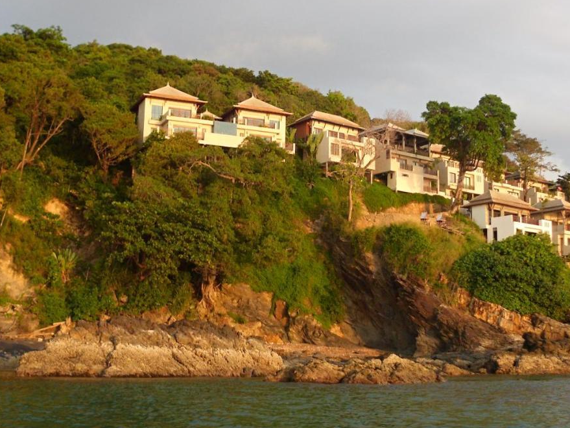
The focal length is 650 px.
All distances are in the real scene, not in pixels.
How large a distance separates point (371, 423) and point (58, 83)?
34504 millimetres

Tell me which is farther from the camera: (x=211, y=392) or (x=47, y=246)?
(x=47, y=246)

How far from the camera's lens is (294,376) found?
29674 millimetres

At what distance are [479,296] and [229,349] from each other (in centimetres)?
1841

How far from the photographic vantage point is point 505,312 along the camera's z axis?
42.6 meters

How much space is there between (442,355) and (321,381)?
1339 cm

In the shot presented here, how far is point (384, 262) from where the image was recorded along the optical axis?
45.3m

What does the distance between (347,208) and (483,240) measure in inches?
433

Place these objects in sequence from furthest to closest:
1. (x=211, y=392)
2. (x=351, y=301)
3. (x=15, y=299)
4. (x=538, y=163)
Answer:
(x=538, y=163), (x=351, y=301), (x=15, y=299), (x=211, y=392)

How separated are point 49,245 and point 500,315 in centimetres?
3029

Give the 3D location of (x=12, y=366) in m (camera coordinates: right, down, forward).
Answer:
(-12.96, 7.29, 31.16)

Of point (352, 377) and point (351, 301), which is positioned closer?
point (352, 377)

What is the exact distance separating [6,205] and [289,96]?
38.0 meters

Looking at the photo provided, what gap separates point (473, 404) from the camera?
21.5 meters

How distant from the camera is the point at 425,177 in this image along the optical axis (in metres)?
58.0

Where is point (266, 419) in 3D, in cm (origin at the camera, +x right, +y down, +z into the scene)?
(-53, 577, 1803)

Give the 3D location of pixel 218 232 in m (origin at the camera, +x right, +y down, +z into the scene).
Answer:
(-4.06, 1.15, 39.95)

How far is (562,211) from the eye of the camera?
2204 inches

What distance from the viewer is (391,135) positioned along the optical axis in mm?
58409

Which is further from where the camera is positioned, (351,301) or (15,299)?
(351,301)

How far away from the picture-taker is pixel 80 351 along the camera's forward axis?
30789mm

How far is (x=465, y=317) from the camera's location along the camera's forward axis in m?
42.5

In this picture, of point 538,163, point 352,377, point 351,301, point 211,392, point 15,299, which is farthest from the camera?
point 538,163
